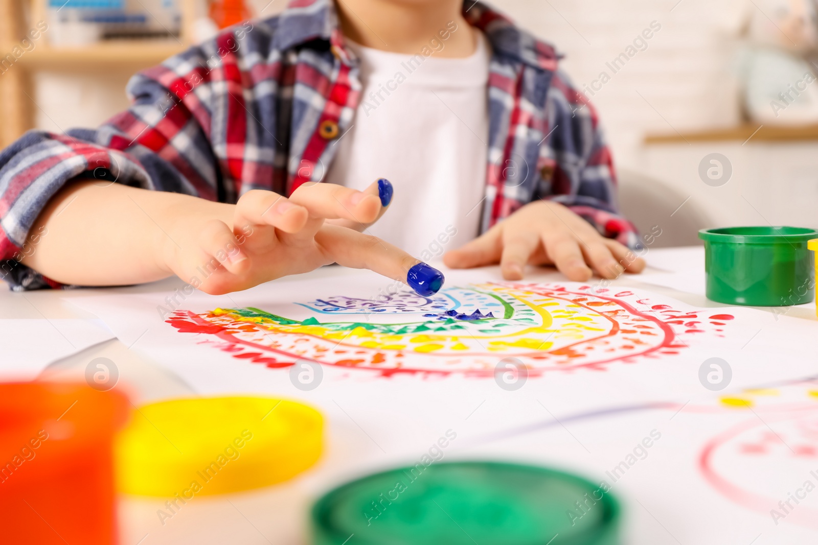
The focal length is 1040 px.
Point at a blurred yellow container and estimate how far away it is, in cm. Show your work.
Pixel: (216, 446)
Edges: (118, 457), (321, 433)
Size in pixels = sqrt((321 - 118)^2 + (457 - 433)^2) = 204 px
True size: about 5.0 cm
Distance = focal length * true size / size in pixels = 1040 * 5.0 / 204 = 25.5 cm
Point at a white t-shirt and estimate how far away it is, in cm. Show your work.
Pixel: (419, 144)
Edges: (418, 54), (425, 259)
Size in pixels = sqrt((425 - 418)^2 + (259 - 54)^2) = 205 px
True size: about 12.6 cm
Distance = focal length * true size / size in pixels = 1040 * 12.6 / 205 = 63.9 cm
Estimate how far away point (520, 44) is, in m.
0.659
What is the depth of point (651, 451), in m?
0.261
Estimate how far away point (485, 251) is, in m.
0.501
